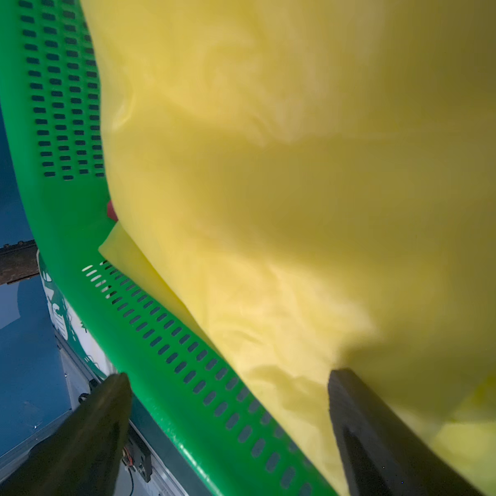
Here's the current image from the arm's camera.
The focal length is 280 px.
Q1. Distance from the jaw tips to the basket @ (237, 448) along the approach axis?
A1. About 0.6 cm.

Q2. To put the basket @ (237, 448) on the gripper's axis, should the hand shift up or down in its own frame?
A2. Down.

